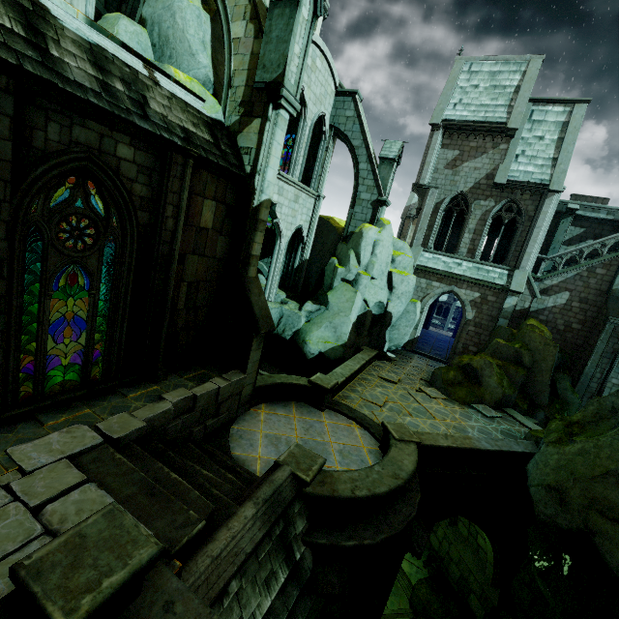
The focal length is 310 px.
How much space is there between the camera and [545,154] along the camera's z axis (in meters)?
20.0

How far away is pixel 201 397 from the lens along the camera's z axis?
8.04m

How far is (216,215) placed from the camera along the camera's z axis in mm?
8617

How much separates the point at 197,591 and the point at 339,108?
2269cm

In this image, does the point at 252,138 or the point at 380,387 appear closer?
the point at 252,138

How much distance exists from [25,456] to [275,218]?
50.3 ft

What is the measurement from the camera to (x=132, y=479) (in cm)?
515

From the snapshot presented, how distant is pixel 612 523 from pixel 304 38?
578 inches

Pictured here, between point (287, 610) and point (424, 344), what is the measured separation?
2277 cm

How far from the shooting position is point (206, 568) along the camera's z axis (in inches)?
177

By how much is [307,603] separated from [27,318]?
9535mm

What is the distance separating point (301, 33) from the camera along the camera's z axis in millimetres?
8328

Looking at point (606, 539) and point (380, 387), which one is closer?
point (606, 539)

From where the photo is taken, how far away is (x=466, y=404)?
15.5 metres

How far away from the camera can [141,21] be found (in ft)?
29.6

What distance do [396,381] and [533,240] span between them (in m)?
13.3

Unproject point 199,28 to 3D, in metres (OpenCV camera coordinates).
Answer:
(-3.19, -8.18, 9.01)

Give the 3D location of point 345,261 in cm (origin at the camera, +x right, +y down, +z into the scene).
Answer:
(215, -284, 1833)

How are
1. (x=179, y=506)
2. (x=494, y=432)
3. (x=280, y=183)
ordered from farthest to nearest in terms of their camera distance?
(x=280, y=183) > (x=494, y=432) > (x=179, y=506)

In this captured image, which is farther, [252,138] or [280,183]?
[280,183]

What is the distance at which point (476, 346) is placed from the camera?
70.3ft

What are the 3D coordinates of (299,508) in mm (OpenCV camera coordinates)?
(-217, 4252, 6621)

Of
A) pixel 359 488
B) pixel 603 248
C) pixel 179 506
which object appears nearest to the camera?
pixel 179 506
